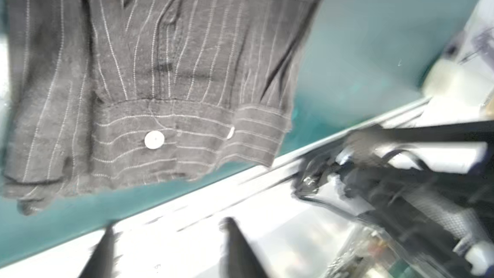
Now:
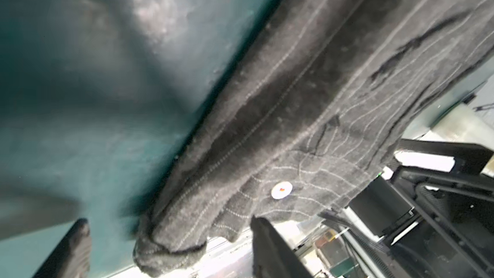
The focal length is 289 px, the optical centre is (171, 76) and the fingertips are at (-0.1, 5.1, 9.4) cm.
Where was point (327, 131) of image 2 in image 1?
[162, 77]
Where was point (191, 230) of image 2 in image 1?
[29, 162]
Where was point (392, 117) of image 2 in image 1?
[232, 57]
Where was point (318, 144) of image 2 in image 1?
[160, 90]
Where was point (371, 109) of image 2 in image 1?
[199, 52]
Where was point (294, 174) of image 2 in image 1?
[152, 121]
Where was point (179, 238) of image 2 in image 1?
[21, 170]
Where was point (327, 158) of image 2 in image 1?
[184, 103]
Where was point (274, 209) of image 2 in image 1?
[157, 159]
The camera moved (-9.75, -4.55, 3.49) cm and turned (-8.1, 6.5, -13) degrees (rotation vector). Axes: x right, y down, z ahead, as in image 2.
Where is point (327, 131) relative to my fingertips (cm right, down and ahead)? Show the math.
Same point in image 1: (162, 77)
Lens distortion: small
With the camera's turn undone = (162, 77) rotated by (8.1, -6.5, 13) degrees = (134, 30)
Disparity in x = 134 − 327 = -193 px
Pixels from centre = 134 − 171 = -37 px
Depth = (focal length × move right − pixels from centre × move ahead) ÷ disparity = (289 × (-9.75) − (-37) × 3.49) ÷ (-193) = (-2817.75 − (-129.13)) ÷ (-193) = -2688.62 ÷ (-193) = 13.9 cm
Right of the camera = (x − centre x) × depth ÷ focal length = (327 − 171) × 13.9 ÷ 289 = 7.5 cm
Down from the camera = (y − centre y) × depth ÷ focal length = (131 − 76) × 13.9 ÷ 289 = 2.6 cm
From the fingertips = (right, down, depth) − fingertips = (7.5, 2.6, 13.9) − (-0.1, 5.1, 9.4) = (7.6, -2.5, 4.5) cm
Would the fingertips close on that exact spot? no
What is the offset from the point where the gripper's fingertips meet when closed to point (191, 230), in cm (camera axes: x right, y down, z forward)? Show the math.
Same point in image 1: (29, 162)
Lens distortion: small
With the camera's turn undone = (29, 162) rotated by (8.1, -6.5, 13) degrees = (-22, 85)
Disparity in x = -22 − 191 = -213 px
Pixels from centre = -22 − 171 = -193 px
Depth = (focal length × move right − pixels from centre × move ahead) ÷ disparity = (289 × (-9.75) − (-193) × 3.49) ÷ (-213) = (-2817.75 − (-673.57)) ÷ (-213) = -2144.18 ÷ (-213) = 10.1 cm
Right of the camera ≈ 0.7 cm
Down from the camera ≈ 5.0 cm
From the fingertips = (right, down, depth) − fingertips = (0.7, 5.0, 10.1) − (-0.1, 5.1, 9.4) = (0.8, -0.1, 0.7) cm
Would the fingertips close on that exact spot? maybe
